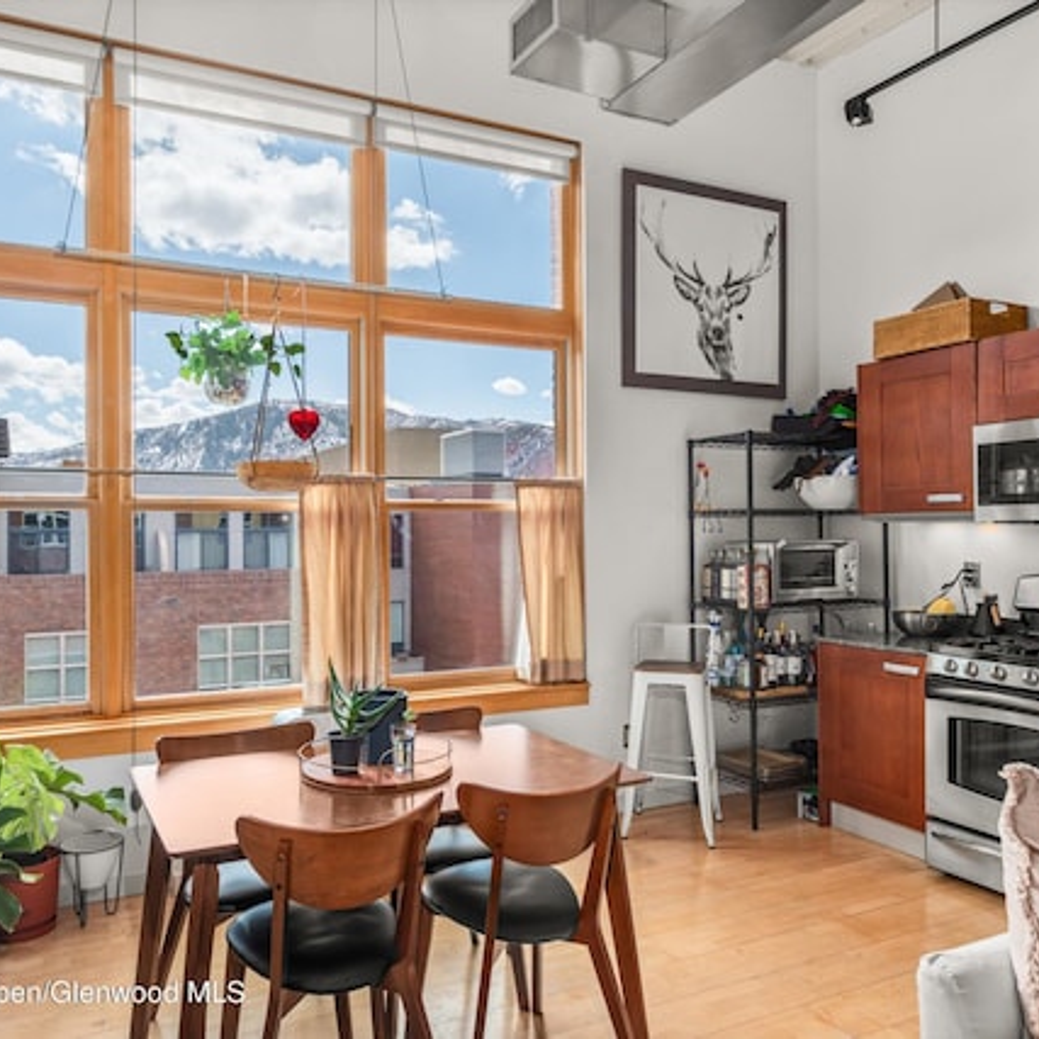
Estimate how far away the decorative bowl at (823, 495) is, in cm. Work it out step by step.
Edge pixels: (797, 492), (858, 492)
True span ≈ 28.7 cm
Apparent span = 858 - 797 = 61 px
Focal length ≈ 930 px
Depth = focal length × true span / apparent span = 930 × 28.7 / 61 = 437.6 cm
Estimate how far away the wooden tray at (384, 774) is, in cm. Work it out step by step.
Edge pixels: (299, 769), (453, 763)
True span ≈ 38.2 cm
Apparent span = √((453 - 299)² + (769 - 763)²) = 154 px
Depth = focal length × true span / apparent span = 930 × 38.2 / 154 = 230.7 cm
